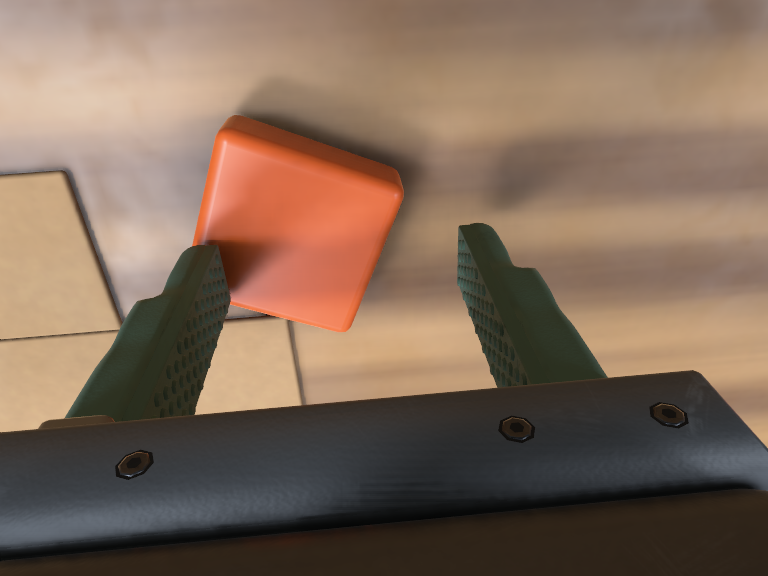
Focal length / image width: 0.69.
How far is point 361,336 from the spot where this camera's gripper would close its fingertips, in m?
0.05

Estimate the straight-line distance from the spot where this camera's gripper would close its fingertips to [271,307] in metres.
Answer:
0.03

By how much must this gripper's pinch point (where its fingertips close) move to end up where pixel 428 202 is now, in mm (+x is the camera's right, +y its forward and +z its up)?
(28, 18, 21)

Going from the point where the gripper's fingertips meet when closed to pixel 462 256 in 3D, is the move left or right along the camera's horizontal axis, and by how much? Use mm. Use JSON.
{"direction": "right", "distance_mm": 35}

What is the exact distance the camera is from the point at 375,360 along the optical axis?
0.702 feet

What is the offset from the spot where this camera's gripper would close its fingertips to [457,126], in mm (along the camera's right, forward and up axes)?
(36, 5, 43)

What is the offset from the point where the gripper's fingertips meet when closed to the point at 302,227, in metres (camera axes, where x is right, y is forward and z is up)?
(-0.011, -0.005, 0.010)

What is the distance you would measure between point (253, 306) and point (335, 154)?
0.06 meters

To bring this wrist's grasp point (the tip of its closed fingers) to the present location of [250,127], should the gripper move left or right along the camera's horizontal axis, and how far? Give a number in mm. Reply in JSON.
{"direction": "left", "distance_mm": 25}

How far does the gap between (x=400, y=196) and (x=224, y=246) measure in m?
0.06

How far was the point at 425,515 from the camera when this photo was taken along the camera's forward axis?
0.205 ft

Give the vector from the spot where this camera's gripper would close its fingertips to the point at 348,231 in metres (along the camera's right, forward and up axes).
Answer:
(0.002, -0.003, 0.009)

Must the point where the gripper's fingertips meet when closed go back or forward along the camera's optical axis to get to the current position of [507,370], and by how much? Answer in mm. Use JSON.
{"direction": "back", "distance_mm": 51}

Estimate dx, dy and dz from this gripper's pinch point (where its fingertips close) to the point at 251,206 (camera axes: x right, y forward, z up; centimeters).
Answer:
(-2.5, -0.9, 1.6)

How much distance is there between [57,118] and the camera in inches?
6.26

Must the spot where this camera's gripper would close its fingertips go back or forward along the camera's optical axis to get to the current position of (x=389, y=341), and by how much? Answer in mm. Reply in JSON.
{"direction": "forward", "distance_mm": 47}

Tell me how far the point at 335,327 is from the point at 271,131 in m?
0.07

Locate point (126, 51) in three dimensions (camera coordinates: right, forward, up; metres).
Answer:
(-0.073, 0.151, 0.067)

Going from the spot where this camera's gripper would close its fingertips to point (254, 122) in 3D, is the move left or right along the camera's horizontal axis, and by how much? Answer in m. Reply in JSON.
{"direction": "left", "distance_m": 0.025}

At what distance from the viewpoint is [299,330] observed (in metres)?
0.20
